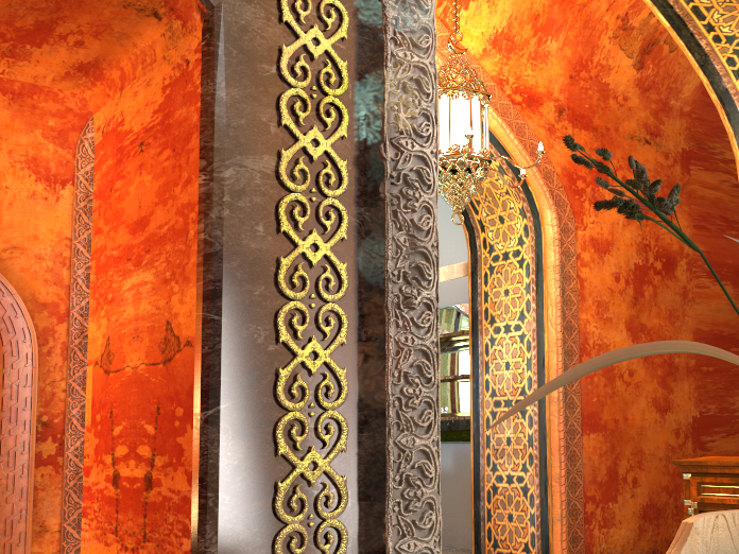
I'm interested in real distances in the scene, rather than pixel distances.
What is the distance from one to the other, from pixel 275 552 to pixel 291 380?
1.69 ft

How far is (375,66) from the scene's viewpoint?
321 cm

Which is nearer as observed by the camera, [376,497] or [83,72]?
[376,497]

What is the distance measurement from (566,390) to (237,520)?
5.46m

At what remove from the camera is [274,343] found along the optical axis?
9.43ft

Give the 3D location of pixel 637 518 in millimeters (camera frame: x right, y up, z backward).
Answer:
(2512, -2254, -8064)

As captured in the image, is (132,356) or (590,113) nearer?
(132,356)

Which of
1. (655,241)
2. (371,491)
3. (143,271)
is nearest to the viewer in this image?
(371,491)

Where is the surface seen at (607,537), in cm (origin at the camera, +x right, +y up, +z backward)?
(216, -235, -783)

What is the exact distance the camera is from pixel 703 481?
572 centimetres

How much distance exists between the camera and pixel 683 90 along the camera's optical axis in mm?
8987

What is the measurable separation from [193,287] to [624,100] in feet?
22.1

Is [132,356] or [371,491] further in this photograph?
[132,356]

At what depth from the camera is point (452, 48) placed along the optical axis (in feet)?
21.0

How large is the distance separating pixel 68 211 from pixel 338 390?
3.42 m

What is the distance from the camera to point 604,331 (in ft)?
26.7

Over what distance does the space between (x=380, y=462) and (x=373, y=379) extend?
27 cm

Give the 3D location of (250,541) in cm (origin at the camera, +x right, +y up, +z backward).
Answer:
(-33, -78, -275)

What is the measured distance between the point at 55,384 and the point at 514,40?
14.9 feet

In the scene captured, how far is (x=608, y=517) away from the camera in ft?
25.8

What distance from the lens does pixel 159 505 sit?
2942mm

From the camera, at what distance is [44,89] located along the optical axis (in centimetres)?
588

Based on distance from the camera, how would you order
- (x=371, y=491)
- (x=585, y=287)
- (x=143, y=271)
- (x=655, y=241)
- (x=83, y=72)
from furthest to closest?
1. (x=655, y=241)
2. (x=585, y=287)
3. (x=83, y=72)
4. (x=143, y=271)
5. (x=371, y=491)
